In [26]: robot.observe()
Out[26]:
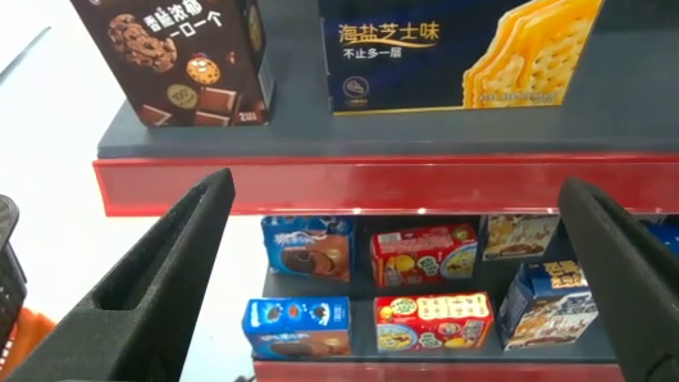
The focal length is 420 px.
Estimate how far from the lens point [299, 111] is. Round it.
29 cm.
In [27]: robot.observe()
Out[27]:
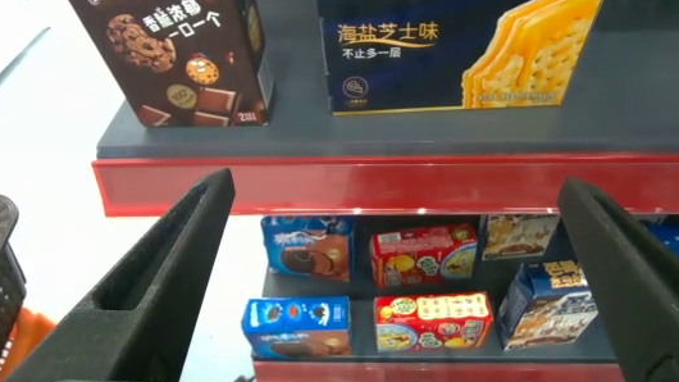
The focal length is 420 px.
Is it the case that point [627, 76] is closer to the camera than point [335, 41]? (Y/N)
N.
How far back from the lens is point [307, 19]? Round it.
36 cm.
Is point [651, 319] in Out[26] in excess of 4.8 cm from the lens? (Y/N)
Y.
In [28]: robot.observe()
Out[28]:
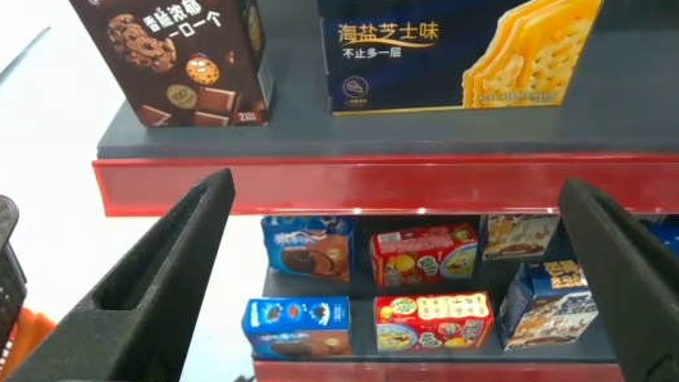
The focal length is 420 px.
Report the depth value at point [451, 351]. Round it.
53 cm.
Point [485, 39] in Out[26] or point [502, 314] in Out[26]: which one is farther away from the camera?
Point [502, 314] in Out[26].
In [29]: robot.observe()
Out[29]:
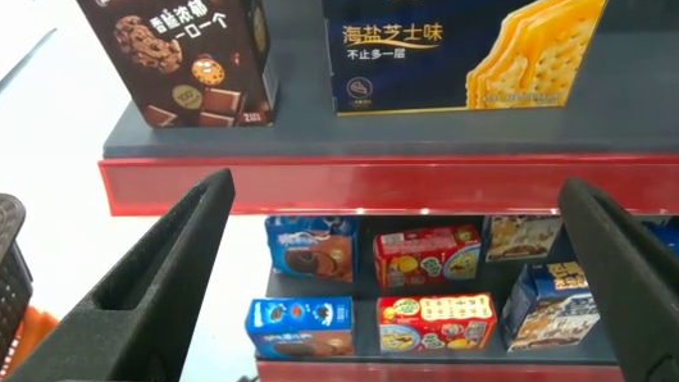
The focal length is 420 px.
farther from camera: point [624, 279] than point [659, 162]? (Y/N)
N.
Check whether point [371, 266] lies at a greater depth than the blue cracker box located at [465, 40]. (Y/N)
Y.
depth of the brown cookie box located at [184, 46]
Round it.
25 cm.
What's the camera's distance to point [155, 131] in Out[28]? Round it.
28 cm.
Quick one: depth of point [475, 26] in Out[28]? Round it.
23 cm.
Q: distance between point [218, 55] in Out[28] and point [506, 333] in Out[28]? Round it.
47 cm.
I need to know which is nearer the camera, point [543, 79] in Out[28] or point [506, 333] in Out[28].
Point [543, 79] in Out[28].
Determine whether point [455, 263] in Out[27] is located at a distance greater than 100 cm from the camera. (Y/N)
N.
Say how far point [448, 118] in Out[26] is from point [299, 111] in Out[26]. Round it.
10 cm.
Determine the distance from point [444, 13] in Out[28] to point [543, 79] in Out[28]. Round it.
8 cm.
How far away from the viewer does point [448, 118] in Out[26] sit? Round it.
27 cm.
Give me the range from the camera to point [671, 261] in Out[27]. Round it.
9 cm.
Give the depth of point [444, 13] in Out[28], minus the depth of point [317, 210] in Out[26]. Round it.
-5 cm.
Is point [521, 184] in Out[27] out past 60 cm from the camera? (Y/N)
N.
